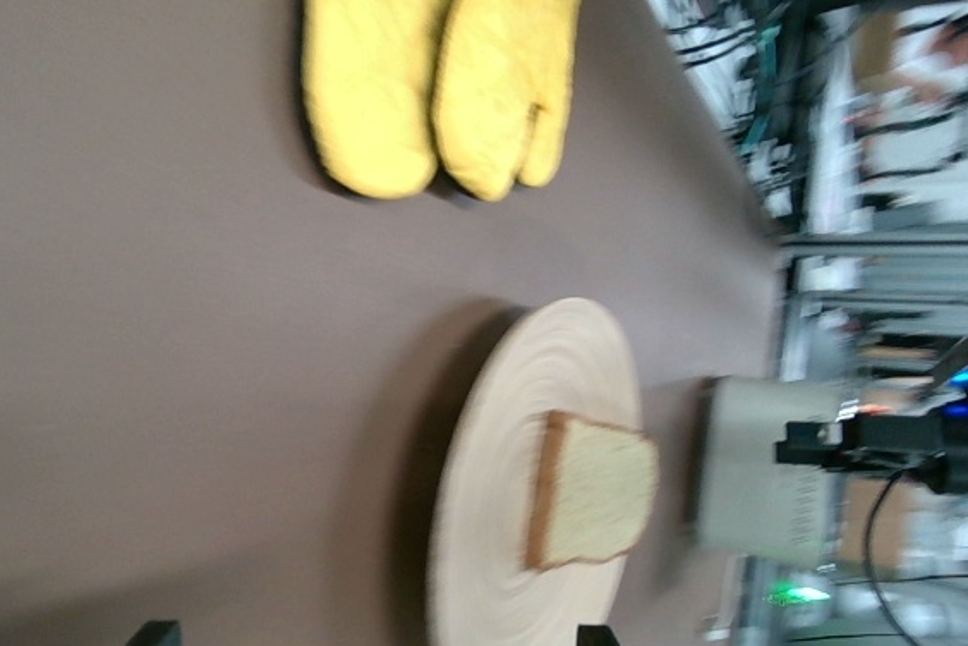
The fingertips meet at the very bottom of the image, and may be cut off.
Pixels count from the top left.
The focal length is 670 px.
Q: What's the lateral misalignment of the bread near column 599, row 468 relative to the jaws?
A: Best guess: 14.6 centimeters right.
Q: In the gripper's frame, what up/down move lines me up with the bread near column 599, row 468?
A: It's 3.2 centimeters down in the gripper's frame.
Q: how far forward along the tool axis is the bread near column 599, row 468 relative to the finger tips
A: Around 35.0 centimeters forward.
